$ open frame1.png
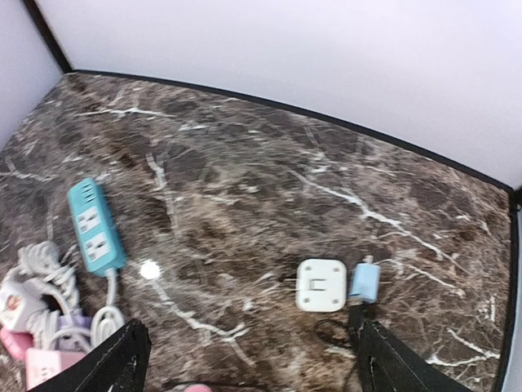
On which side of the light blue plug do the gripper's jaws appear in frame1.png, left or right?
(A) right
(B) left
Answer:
(A) right
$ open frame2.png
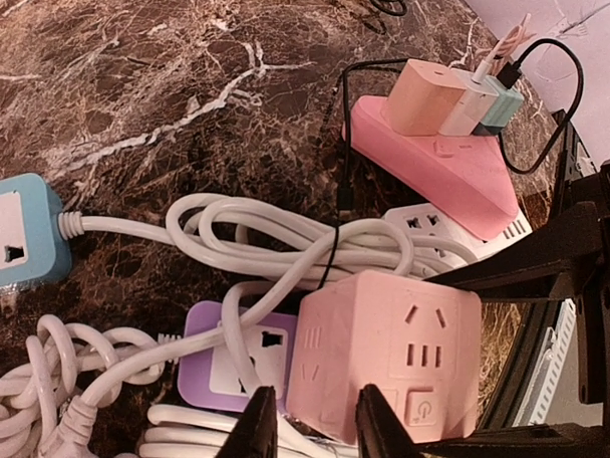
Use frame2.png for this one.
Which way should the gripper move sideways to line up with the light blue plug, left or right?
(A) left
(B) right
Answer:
(A) left
